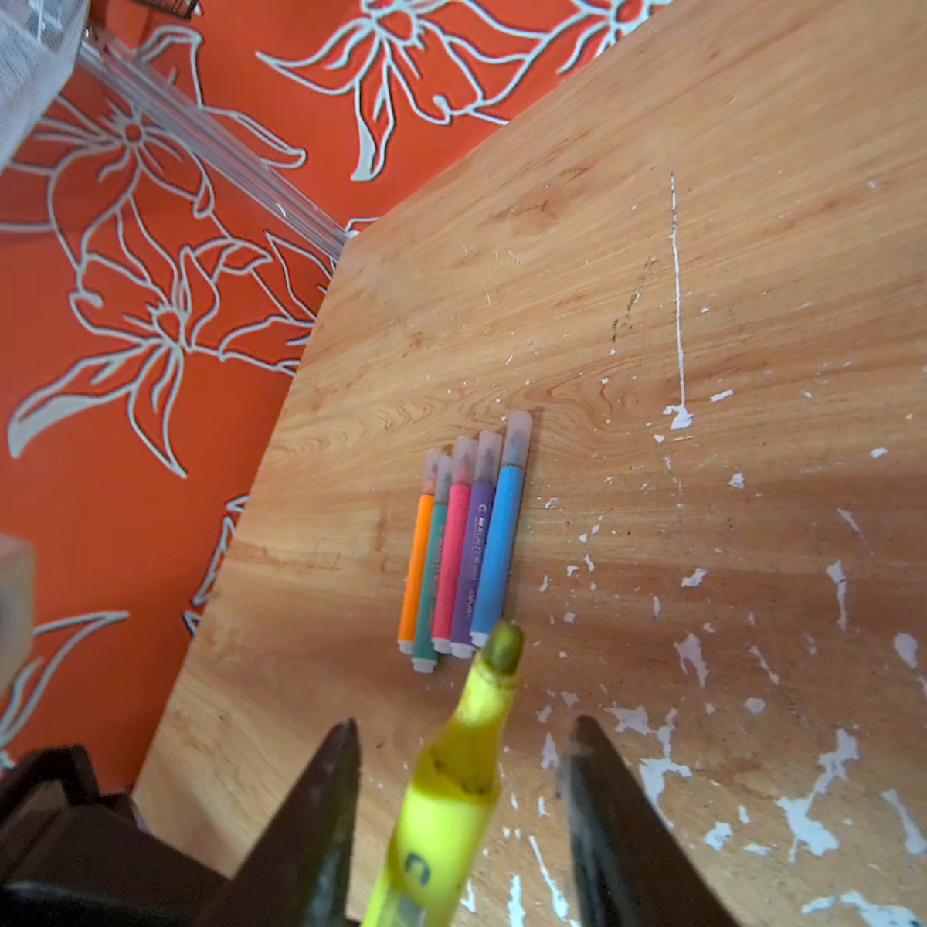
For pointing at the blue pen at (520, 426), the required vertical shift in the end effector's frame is down.
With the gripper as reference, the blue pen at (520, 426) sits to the right.
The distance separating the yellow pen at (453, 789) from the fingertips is 1.0 cm.
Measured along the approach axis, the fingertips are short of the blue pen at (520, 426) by 24.0 cm.
